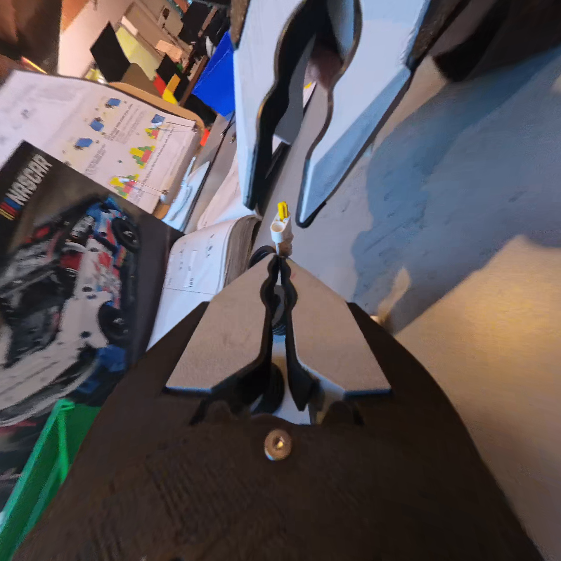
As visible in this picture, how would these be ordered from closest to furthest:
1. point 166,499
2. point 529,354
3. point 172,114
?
point 166,499
point 529,354
point 172,114

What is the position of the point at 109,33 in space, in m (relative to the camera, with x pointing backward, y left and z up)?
(-1.469, 1.068, 1.544)

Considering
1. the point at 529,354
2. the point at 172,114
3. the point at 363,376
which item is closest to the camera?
the point at 363,376

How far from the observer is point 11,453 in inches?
12.15

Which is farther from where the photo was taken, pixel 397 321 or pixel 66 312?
pixel 66 312

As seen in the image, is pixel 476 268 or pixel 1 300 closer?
pixel 476 268

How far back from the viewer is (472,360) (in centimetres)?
11.9

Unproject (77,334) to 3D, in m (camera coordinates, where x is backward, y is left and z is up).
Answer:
(-0.358, 0.308, -0.082)

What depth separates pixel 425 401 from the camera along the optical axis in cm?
6.2

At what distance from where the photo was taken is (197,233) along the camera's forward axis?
371 millimetres

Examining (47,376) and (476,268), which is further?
(47,376)

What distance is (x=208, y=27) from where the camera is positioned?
8.632 ft

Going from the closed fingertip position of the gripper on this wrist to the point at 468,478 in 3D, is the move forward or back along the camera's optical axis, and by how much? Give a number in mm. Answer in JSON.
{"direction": "back", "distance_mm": 104}

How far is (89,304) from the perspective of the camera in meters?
0.368

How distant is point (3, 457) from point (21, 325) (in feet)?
0.556

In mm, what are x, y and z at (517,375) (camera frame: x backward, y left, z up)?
(-107, -108, -43)

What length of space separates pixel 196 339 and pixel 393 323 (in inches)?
4.96

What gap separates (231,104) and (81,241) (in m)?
0.556

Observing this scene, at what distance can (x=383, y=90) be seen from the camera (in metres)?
0.084

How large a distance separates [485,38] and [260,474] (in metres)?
0.293

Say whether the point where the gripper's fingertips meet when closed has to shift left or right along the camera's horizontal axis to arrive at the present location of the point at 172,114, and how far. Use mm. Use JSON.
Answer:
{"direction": "left", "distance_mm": 264}

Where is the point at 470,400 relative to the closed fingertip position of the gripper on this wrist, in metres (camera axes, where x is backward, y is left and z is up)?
(0.038, -0.093, -0.073)

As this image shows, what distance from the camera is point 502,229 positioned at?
13.2cm

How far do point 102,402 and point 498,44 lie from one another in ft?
2.031

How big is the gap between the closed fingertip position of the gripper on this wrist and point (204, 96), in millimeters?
769

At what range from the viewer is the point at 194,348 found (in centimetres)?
7.6

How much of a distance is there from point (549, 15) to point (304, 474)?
30.6cm
